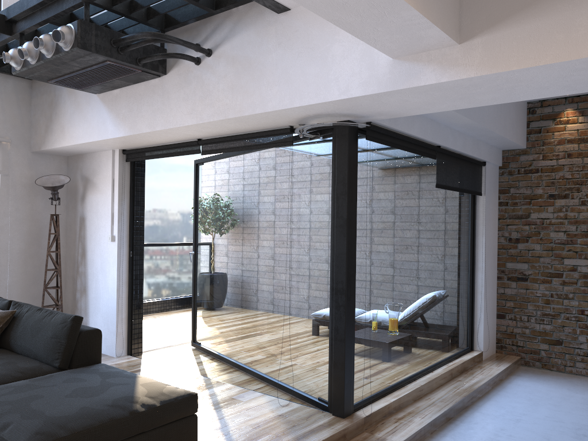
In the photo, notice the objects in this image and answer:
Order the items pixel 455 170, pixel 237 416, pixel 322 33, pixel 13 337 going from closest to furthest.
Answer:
1. pixel 322 33
2. pixel 237 416
3. pixel 13 337
4. pixel 455 170

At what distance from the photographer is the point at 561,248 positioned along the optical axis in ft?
17.9

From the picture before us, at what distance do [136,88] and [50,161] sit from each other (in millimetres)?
1912

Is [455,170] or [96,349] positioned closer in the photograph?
[96,349]

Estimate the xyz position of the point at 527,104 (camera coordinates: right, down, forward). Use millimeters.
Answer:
(2604, -1378, 5679)

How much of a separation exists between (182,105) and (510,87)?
2.28m

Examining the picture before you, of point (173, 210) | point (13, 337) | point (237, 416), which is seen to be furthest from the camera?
point (173, 210)

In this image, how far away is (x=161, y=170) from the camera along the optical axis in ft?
139

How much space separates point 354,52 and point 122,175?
3.01 metres

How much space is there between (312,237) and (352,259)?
428mm

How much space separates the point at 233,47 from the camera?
3475 mm

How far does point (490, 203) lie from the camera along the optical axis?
5.65m

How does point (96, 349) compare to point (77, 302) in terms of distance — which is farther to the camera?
point (77, 302)

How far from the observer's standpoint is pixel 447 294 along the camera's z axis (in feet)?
16.5

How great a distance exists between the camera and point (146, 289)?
7.77m

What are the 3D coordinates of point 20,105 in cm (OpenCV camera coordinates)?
(-281, -126, 522)

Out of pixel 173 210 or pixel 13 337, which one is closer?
pixel 13 337

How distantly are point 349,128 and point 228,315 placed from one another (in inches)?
92.2

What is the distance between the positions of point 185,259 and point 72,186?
120 inches

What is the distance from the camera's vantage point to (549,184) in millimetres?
5534

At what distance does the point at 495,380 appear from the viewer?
4952 mm

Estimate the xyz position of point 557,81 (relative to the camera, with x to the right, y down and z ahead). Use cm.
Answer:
(130, -73, 252)

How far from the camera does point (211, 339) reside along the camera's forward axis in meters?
5.25
